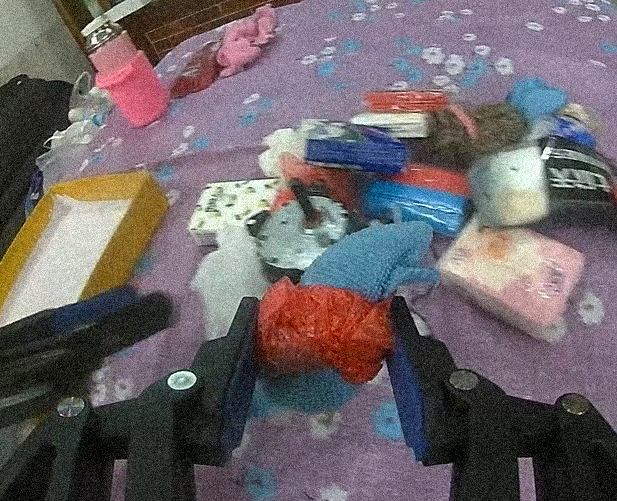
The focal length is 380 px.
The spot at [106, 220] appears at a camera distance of three hundred eighty-one millimetres.
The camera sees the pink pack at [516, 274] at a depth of one hundred eighty-two millimetres.
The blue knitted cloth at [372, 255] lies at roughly one hundred twenty-six millimetres from the camera.
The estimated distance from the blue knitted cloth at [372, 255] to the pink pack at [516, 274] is one hundred five millimetres.
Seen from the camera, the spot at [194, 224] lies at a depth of two hundred ninety-nine millimetres.
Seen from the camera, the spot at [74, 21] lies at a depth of one thousand one hundred sixty-two millimetres.
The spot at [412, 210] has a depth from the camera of two hundred thirty-eight millimetres.
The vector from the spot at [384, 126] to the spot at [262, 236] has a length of one hundred thirty-six millimetres.
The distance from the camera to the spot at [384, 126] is two hundred eighty-two millimetres.
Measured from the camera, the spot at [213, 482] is one hundred ninety-three millimetres away.
